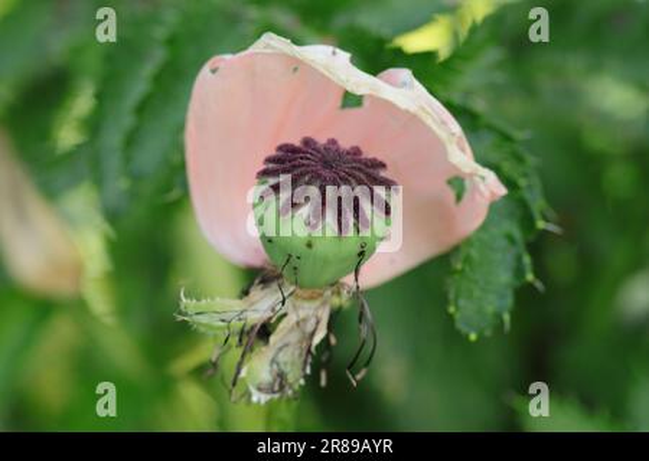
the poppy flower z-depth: 344 mm
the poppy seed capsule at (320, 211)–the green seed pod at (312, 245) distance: 7 mm
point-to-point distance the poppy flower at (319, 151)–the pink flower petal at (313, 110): 14 mm
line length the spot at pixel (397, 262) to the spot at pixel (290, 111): 38 mm
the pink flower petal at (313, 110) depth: 355 mm
